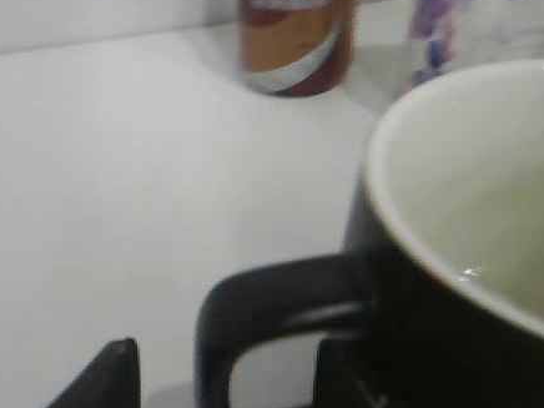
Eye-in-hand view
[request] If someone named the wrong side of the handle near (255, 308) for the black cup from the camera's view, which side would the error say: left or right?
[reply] left
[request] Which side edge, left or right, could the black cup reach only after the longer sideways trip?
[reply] left
